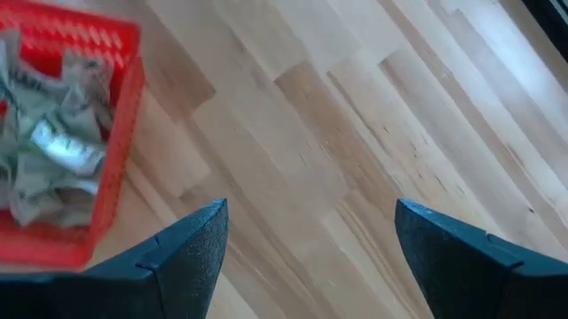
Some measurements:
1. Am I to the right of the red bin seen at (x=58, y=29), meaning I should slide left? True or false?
True
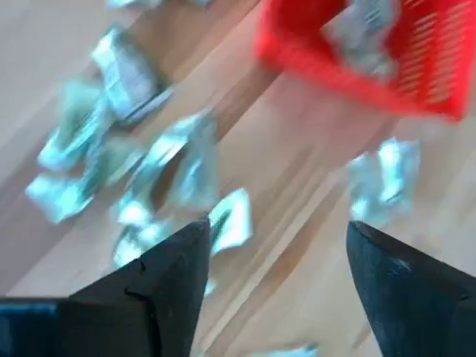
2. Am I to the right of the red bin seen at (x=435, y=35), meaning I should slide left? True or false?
False
